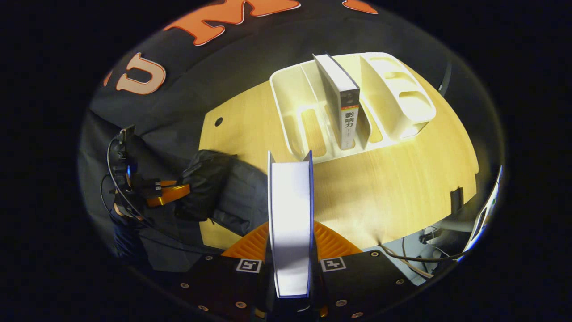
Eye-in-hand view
Tell me: the bag @ x=224, y=192 or the blue-covered book @ x=289, y=223, which is nearer the camera? Reply in plain English.
Answer: The blue-covered book is nearer the lens.
Let me know whether point x=352, y=243 is farther from the camera than 19 cm. True or false?
Answer: False
For this image, determine the depth of point x=374, y=225. A rough figure will do. Reply in plain English.
Answer: The depth is 29 cm.
What's the camera depth reading for point x=176, y=98? A rough figure will do. Reply in plain English.
Answer: Its depth is about 48 cm.
Find the distance between point x=258, y=210 and the camera. A rough figure will do. Reply in plain English.
Answer: 42 cm or so.
Estimate the camera's range to point x=291, y=60. A rough figure will do. Reply in plain English.
Answer: I'd say 45 cm.
depth check: point x=208, y=163 vs point x=274, y=147, which is farther
Reply in plain English.
Answer: Farther: point x=274, y=147
